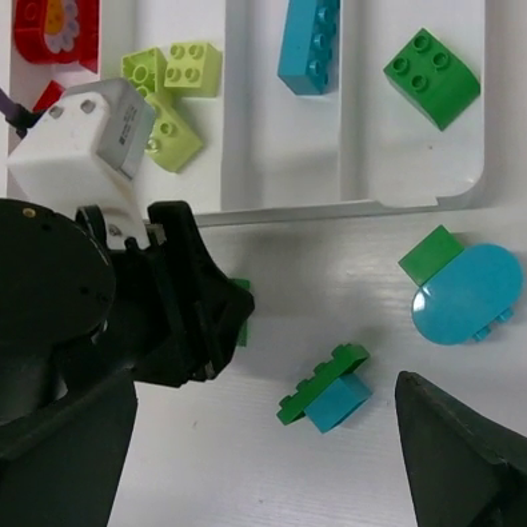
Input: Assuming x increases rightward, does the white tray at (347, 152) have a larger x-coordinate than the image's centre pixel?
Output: yes
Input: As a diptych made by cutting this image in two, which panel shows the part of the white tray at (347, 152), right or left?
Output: right
